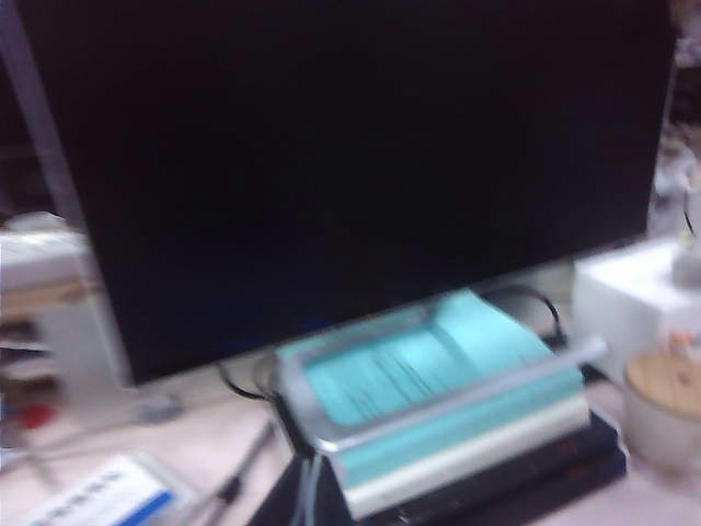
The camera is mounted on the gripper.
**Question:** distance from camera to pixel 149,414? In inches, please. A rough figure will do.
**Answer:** Approximately 23in.

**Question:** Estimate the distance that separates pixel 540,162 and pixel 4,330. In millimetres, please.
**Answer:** approx 618mm

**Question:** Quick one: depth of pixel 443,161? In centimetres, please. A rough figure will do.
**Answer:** Depth: 40cm.

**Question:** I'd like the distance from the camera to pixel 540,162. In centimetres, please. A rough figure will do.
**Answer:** The camera is 44cm from pixel 540,162.

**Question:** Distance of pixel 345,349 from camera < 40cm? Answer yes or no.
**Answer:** no

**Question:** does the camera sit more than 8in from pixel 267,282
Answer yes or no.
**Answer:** yes

